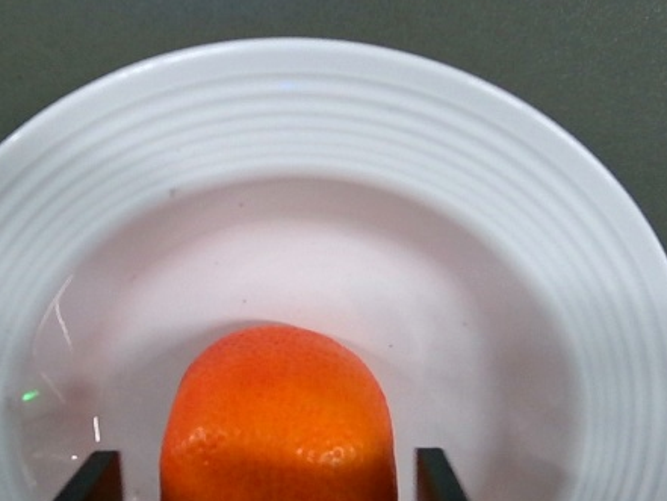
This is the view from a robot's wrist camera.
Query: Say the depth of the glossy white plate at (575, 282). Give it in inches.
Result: ~6.0 in.
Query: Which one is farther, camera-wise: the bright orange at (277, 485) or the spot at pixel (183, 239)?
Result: The spot at pixel (183, 239).
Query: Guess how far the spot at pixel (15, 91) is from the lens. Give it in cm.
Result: ~16.2 cm.
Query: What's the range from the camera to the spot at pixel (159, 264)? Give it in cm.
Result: ~16.6 cm.
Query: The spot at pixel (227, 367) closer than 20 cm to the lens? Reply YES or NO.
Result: YES.
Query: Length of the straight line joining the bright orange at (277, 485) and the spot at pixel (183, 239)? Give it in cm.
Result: ~7.1 cm.
